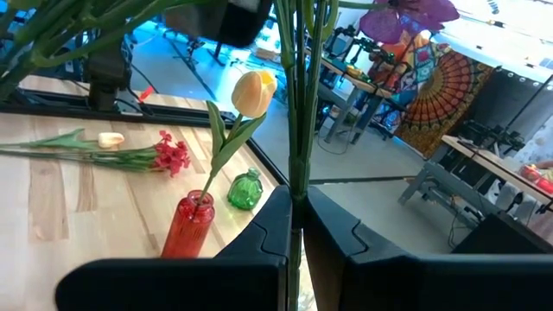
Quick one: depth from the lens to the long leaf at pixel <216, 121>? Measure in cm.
26.7 centimeters
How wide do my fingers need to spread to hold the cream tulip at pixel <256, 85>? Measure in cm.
3.2 centimeters
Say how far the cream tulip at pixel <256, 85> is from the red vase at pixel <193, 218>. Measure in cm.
21.8 centimeters
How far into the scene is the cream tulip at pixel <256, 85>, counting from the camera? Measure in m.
0.223 meters
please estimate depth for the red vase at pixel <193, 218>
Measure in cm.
36.3 centimeters
